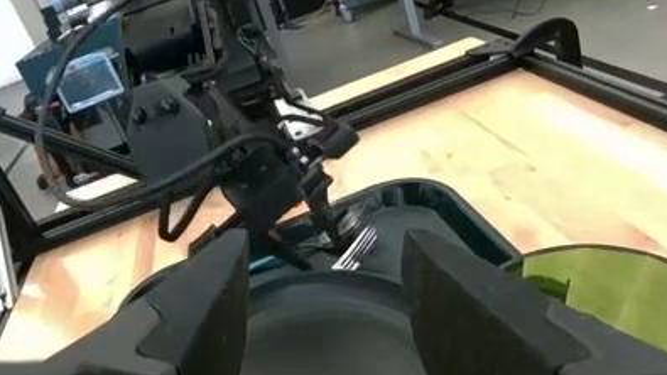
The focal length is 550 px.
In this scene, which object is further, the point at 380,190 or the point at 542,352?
the point at 380,190

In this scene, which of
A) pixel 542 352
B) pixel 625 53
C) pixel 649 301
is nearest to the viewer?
pixel 542 352

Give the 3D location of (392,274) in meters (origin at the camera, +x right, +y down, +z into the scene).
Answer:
(0.047, 0.071, 0.466)

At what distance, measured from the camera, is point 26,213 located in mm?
633

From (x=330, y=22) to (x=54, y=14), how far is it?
1.780 metres

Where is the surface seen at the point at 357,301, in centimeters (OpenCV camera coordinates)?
(1.7, 8.8, 43.4)

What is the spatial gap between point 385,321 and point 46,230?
0.476m

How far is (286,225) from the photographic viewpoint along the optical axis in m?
0.527

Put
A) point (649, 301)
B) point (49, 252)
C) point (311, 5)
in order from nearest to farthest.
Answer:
point (649, 301), point (49, 252), point (311, 5)

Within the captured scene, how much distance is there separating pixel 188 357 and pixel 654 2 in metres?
2.786

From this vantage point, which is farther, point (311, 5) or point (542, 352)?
point (311, 5)

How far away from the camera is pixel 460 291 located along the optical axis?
83 millimetres

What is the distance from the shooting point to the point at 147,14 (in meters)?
0.410

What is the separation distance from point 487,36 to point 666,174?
7.406 feet

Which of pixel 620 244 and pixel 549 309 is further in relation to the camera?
pixel 620 244

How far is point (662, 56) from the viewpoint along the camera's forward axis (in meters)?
1.997

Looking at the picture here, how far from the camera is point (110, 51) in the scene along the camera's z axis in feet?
6.428

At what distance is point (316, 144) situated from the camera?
18.43 inches

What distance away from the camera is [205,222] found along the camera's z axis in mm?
600

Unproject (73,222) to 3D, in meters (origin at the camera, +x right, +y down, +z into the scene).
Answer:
(-0.329, 0.044, 0.659)

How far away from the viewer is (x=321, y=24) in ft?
11.163

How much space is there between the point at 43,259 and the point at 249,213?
364mm

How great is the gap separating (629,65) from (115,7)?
6.656 ft
